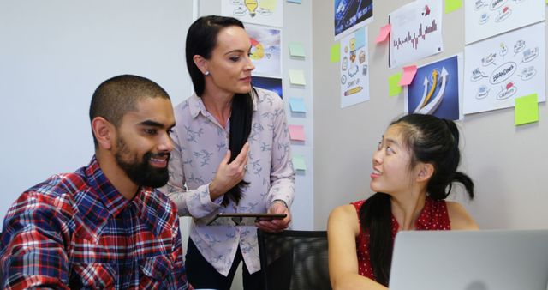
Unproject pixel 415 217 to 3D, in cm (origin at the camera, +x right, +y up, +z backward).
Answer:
(39, -20, -143)

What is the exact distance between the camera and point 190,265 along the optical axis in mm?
1607

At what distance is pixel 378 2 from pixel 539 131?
2.93 ft

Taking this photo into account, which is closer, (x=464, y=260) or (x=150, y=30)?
(x=464, y=260)

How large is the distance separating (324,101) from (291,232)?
1.10 metres

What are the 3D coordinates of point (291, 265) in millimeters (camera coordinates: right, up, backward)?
(46, -316, -1348)

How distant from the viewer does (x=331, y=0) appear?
2.34 meters

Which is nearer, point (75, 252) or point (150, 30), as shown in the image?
point (75, 252)

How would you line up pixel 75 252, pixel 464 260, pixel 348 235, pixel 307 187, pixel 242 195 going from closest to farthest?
1. pixel 464 260
2. pixel 75 252
3. pixel 348 235
4. pixel 242 195
5. pixel 307 187

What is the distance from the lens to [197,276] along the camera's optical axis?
62.2 inches

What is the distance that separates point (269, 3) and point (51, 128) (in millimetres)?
1102

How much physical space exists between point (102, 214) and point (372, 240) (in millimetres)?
677

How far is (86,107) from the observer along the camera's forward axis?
6.82ft

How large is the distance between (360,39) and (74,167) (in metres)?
1.27

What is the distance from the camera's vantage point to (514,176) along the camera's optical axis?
1.40 m

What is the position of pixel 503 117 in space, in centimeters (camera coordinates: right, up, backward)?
(64, 8, -144)

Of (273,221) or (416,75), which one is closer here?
(273,221)

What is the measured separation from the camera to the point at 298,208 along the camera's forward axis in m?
2.41

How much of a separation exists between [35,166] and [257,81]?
991 mm

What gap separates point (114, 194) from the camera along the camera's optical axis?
1.12m

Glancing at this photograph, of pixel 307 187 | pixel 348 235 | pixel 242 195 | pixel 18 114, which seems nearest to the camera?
pixel 348 235

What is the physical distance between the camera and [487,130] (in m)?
1.49

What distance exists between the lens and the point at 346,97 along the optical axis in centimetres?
220
